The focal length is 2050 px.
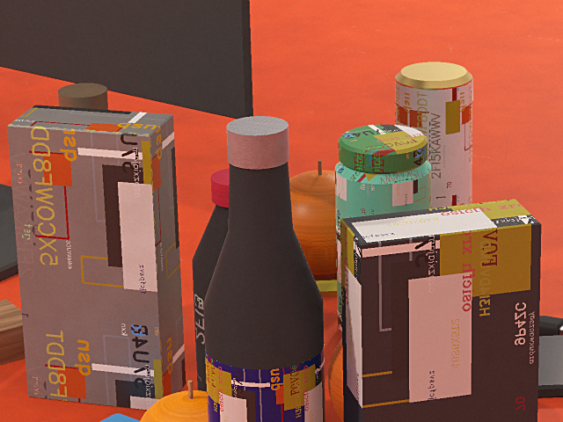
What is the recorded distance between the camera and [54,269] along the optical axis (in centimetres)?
121.0

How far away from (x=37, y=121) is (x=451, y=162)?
0.333 meters

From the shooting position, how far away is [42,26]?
1372 millimetres

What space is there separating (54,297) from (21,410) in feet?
0.240

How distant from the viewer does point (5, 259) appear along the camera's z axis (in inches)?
56.39

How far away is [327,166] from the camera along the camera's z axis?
162.7cm

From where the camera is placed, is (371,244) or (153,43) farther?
(153,43)

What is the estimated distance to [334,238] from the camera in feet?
4.525

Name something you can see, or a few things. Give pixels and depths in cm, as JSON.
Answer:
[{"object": "box", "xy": [98, 255], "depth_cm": 119.8}]

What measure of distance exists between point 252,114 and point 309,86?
1.788 ft

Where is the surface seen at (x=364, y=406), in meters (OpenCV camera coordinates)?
(0.041, 0.097, 1.012)

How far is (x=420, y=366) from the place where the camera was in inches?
39.83

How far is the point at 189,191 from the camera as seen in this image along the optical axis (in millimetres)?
1582

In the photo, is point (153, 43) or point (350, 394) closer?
point (350, 394)

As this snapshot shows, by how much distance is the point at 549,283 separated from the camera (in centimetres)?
139.3

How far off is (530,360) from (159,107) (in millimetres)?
808

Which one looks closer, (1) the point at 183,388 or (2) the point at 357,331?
(2) the point at 357,331

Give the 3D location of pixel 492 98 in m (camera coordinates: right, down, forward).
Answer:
(0.183, -0.097, 1.781)
